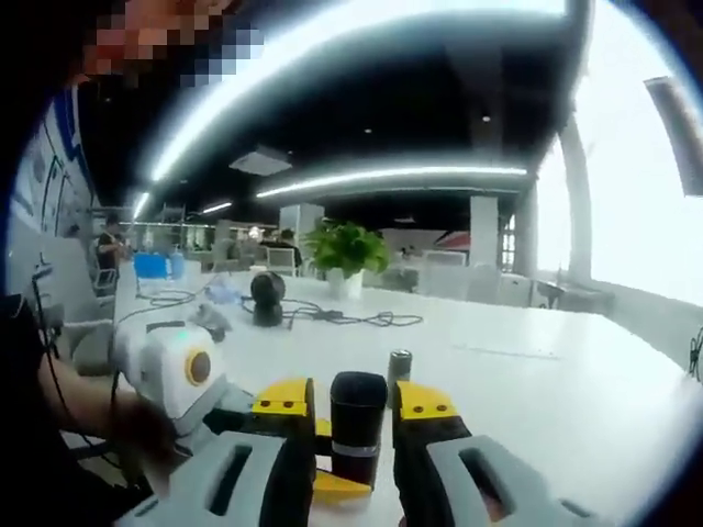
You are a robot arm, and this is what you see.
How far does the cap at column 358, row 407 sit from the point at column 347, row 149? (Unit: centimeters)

Approximately 367.1 cm.

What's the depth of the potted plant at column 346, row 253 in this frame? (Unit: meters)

Approximately 0.870 m.

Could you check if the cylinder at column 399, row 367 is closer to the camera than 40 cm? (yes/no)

Yes.

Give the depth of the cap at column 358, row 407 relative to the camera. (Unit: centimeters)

Approximately 8.4 cm.

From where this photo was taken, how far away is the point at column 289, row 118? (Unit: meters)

Approximately 2.351 m.

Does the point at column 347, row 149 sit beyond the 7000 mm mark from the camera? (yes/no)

No.

